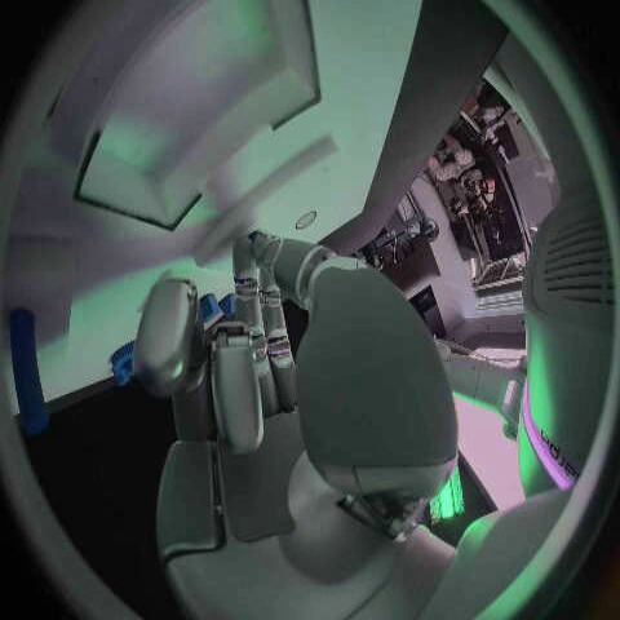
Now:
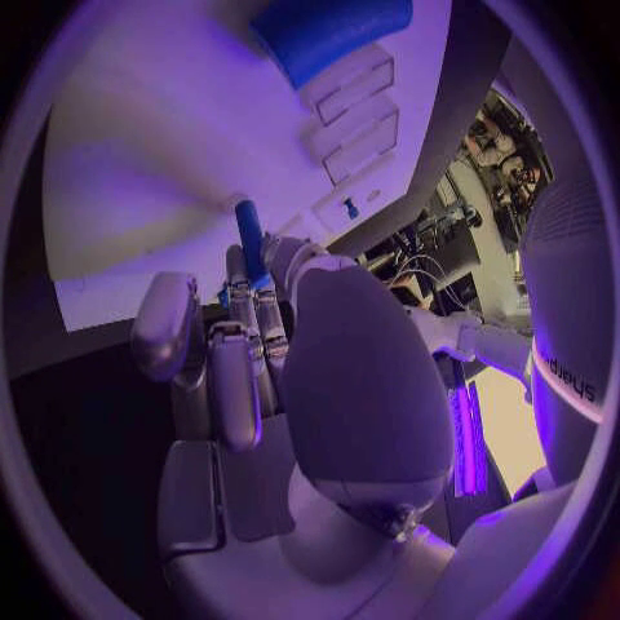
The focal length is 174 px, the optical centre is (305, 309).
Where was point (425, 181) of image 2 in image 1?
[385, 196]
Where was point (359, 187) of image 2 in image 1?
[271, 211]
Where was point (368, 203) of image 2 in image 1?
[301, 231]
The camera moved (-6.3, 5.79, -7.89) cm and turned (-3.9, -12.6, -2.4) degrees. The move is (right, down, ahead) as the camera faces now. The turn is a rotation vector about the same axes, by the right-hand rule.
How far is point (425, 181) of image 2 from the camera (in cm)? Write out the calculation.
In image 1: (385, 196)
Lens distortion: too large to triangulate
Depth by eye ≈ 27.3 cm
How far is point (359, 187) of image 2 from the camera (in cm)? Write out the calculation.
In image 1: (271, 211)
Lens distortion: too large to triangulate
Depth by eye ≈ 18.7 cm
